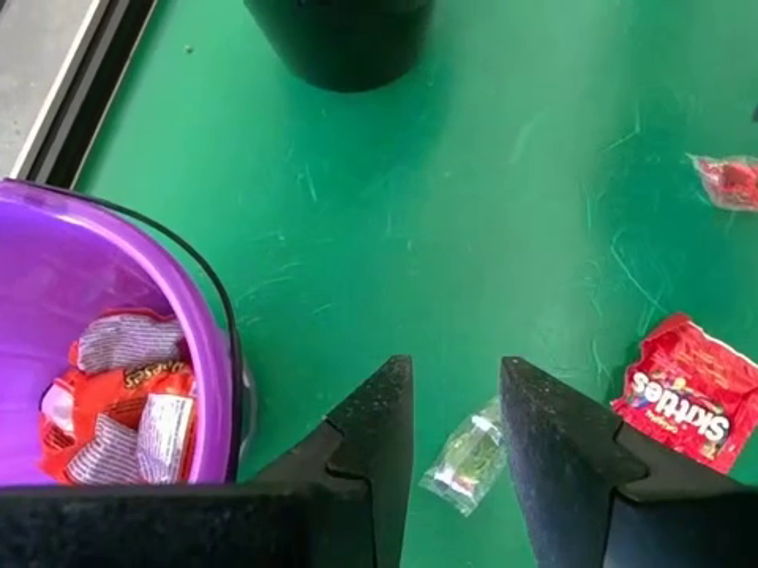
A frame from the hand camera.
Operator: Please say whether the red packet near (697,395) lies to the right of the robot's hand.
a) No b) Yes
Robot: b)
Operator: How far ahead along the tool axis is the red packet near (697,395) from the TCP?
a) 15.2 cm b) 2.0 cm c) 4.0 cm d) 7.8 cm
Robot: a)
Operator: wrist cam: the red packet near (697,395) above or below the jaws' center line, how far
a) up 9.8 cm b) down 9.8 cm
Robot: b)
